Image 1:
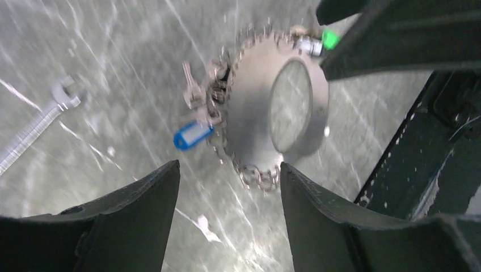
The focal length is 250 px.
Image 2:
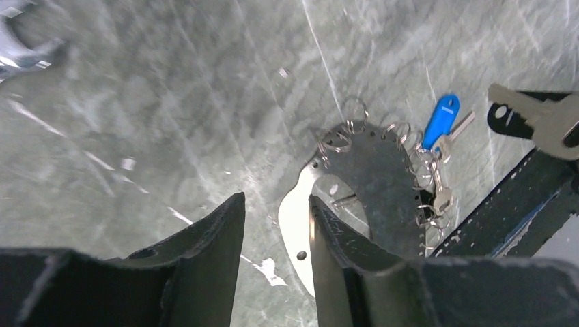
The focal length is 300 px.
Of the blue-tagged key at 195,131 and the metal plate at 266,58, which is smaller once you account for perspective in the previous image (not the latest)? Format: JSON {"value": "blue-tagged key"}
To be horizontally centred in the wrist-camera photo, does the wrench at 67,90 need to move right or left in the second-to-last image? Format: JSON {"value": "right"}
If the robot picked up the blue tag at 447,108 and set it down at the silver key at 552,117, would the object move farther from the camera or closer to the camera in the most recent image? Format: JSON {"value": "closer"}
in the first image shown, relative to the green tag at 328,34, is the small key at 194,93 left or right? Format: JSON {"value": "left"}
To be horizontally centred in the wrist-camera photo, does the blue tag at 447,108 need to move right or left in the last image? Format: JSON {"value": "left"}
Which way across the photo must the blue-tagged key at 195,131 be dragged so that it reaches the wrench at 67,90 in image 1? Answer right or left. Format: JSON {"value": "left"}
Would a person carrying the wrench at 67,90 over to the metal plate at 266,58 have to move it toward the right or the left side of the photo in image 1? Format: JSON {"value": "right"}
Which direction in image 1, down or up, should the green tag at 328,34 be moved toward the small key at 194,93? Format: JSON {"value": "down"}
